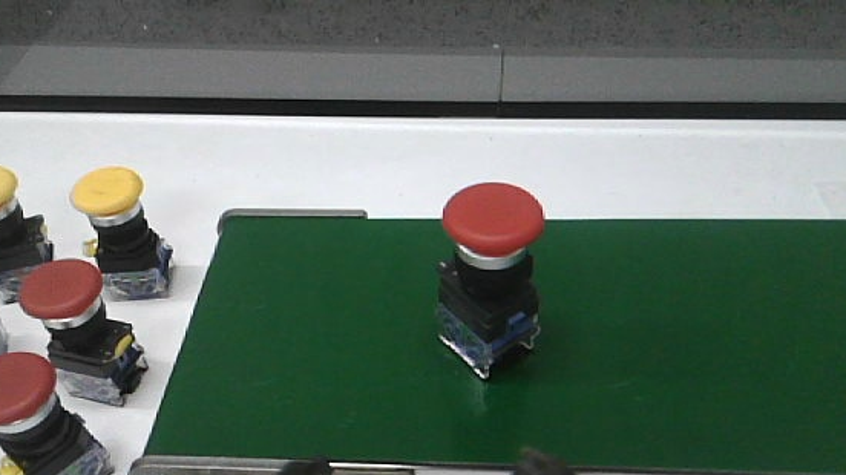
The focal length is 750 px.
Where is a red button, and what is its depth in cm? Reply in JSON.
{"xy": [495, 218], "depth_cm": 27.9}
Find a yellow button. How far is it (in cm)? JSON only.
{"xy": [106, 192], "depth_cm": 40.7}
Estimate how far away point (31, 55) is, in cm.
56.7
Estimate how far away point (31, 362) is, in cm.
32.8
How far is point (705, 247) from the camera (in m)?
0.375
